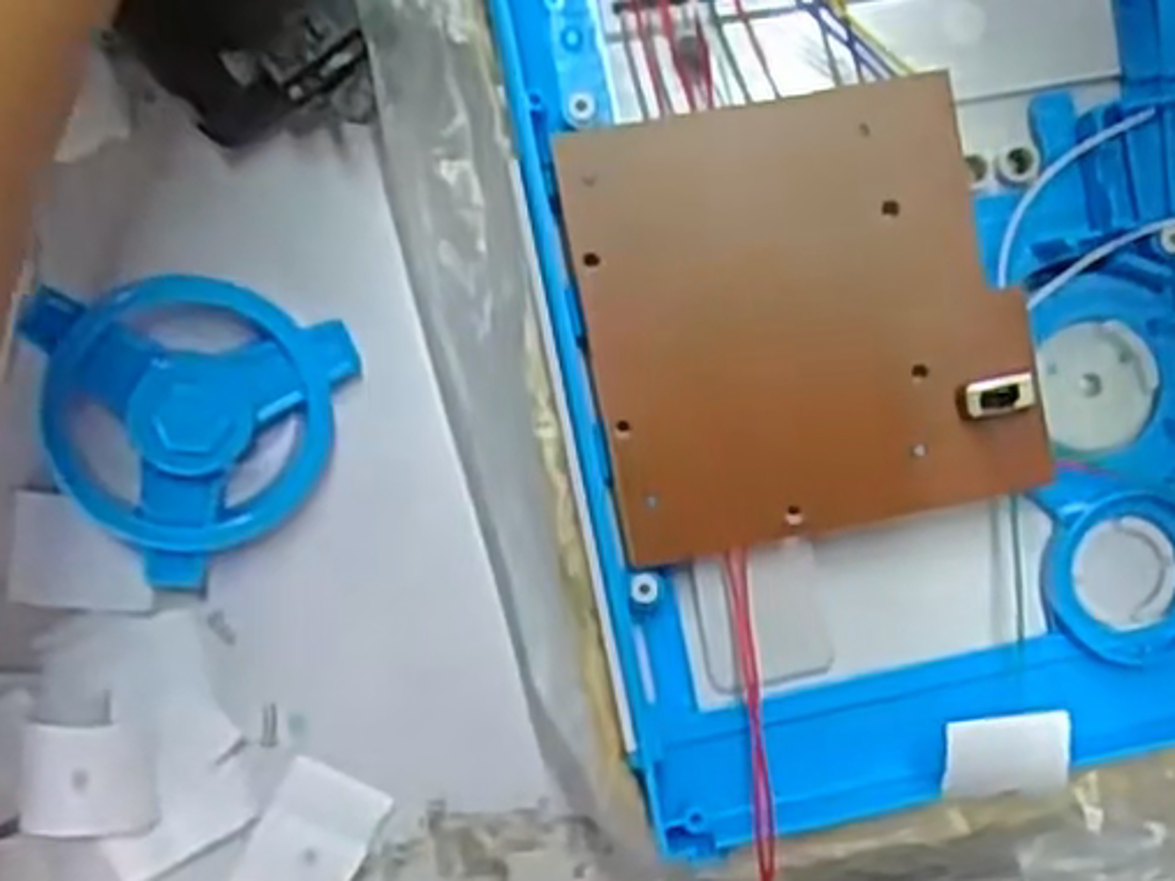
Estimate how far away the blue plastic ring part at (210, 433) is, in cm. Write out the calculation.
Edge pixels: (17, 333), (350, 333)
Real size ≈ 5.9 cm
Apparent size = 350 - 17 = 333 px
Focal length ≈ 1560 px
Distance = focal length * real size / apparent size = 1560 * 5.9 / 333 = 27.6 cm
